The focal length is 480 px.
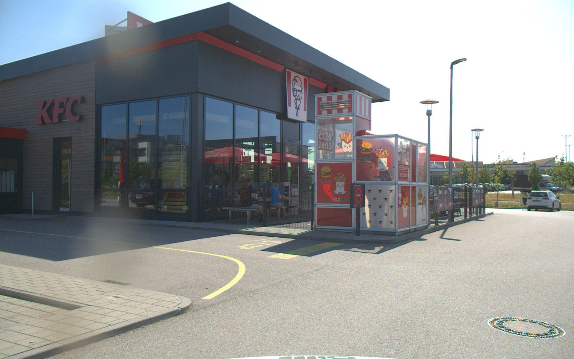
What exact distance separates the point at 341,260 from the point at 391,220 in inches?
153

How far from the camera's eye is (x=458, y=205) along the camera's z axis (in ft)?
71.3

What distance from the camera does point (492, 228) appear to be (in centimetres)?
1653

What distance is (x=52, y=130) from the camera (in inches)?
779

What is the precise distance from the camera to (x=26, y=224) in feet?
51.0

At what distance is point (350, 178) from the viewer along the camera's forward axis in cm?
1333

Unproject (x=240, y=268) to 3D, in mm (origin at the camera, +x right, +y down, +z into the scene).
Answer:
(-891, 1519, 8407)

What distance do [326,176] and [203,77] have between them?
17.9ft

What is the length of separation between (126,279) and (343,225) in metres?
7.24

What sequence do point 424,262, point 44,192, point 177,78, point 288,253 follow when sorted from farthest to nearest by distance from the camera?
point 44,192 → point 177,78 → point 288,253 → point 424,262

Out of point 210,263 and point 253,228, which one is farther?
point 253,228

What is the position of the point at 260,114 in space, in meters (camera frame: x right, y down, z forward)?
(-1.23, -2.32, 18.94)

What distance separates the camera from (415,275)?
7835 millimetres

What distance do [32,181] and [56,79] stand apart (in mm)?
4258

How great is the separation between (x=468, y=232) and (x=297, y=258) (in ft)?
25.0

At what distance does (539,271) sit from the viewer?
8.67 metres

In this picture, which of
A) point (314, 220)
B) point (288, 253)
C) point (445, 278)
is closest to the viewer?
point (445, 278)

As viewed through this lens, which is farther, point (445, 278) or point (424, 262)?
point (424, 262)

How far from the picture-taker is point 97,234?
1284 cm

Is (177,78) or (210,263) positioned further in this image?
(177,78)

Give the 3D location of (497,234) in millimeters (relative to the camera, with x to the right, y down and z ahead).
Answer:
(6141, 1654, 14418)

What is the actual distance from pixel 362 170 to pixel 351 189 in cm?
120

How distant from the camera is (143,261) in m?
8.92
